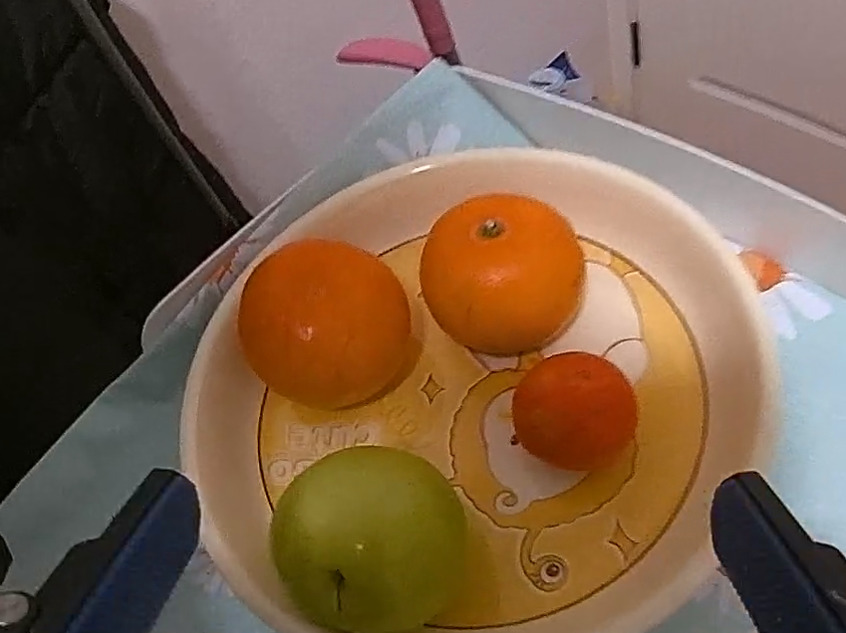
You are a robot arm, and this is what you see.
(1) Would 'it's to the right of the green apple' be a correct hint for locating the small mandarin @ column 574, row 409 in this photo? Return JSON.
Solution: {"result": "yes"}
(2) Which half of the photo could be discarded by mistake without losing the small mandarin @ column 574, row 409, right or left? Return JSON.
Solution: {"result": "left"}
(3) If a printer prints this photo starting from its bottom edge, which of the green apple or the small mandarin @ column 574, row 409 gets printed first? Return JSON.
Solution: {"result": "the green apple"}
